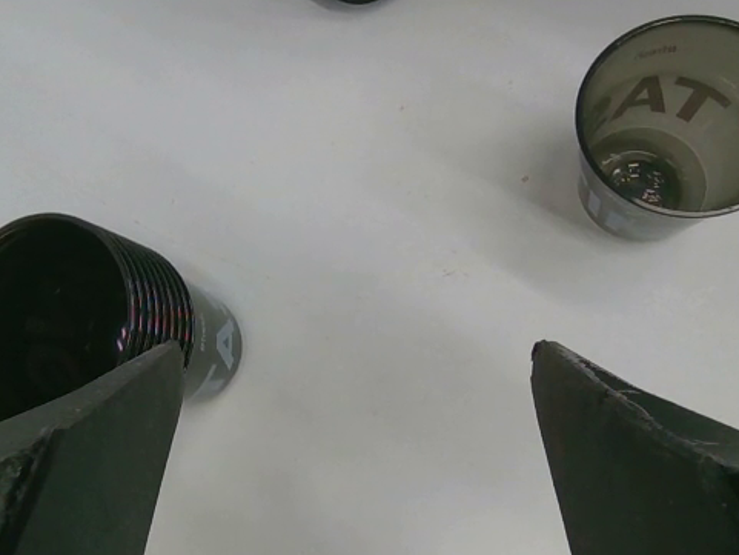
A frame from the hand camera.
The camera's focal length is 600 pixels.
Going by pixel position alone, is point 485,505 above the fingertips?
No.
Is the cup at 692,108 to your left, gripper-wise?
no
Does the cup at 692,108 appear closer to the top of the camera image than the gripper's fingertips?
Yes.
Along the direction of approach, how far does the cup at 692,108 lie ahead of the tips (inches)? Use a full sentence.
In the gripper's forward direction, the gap from the tips to the cup at 692,108 measures 7.0 in.
